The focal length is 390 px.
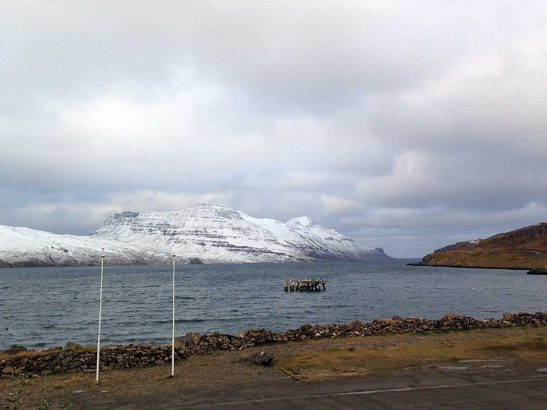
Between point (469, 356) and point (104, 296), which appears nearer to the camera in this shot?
point (469, 356)

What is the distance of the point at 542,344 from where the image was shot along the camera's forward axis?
2328 cm

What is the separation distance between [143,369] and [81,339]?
20.7m

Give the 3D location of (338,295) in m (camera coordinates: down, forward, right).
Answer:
(18.04, 76.81, 12.84)

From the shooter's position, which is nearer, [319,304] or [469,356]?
[469,356]

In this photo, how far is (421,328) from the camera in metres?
28.7

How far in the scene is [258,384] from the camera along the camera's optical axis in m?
16.7

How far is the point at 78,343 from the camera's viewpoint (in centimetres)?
3500

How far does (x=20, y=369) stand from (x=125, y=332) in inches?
809

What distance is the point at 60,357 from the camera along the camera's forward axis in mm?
20031

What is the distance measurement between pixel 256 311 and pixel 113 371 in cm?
3422

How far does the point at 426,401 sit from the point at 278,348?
460 inches

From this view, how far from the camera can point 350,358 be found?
20812mm

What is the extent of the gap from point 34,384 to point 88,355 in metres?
2.85

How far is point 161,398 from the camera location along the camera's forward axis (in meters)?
15.3

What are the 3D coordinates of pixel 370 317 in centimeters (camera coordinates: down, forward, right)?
(1344, 4628, 1157)

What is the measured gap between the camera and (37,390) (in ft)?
55.3

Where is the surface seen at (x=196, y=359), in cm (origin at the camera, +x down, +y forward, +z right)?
(879, 2206, -440)

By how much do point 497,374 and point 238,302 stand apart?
50.6 m

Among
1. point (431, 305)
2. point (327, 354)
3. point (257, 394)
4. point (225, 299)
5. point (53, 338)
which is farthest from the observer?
point (225, 299)

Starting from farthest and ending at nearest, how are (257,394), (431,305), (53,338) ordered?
(431,305), (53,338), (257,394)

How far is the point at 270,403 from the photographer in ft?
46.1
